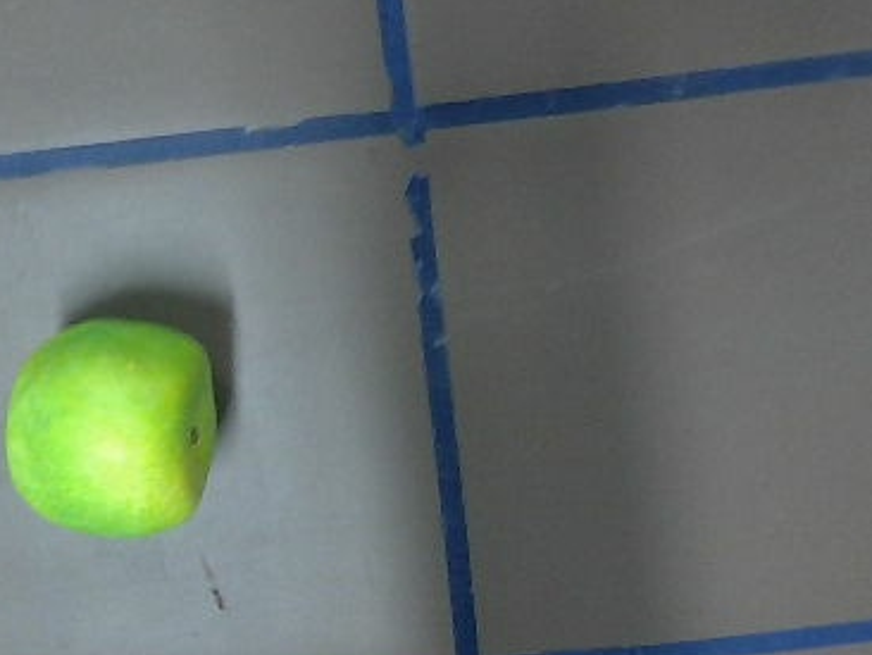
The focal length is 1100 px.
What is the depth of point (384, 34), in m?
0.422
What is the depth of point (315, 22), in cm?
42.2
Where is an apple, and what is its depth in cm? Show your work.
Location: (113, 403)
Opposite edges: (110, 320), (110, 537)
Size in the image = 537 - 320 = 217 px
Actual size: about 7.8 cm
Distance = focal length * actual size / size in the image = 1100 * 7.8 / 217 = 39.5 cm
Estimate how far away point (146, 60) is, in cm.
42.7
